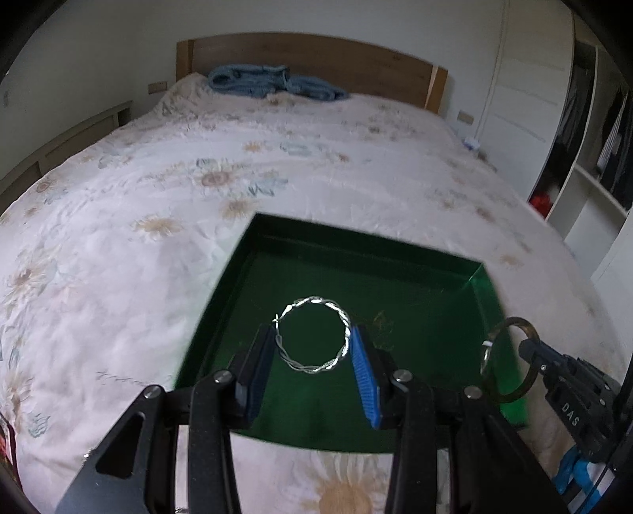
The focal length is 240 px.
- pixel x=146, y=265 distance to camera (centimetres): 23.1
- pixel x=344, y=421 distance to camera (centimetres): 15.7
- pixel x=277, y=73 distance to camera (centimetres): 96.6
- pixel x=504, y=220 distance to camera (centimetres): 45.4
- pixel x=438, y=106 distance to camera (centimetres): 130.7
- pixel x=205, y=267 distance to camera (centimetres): 24.3
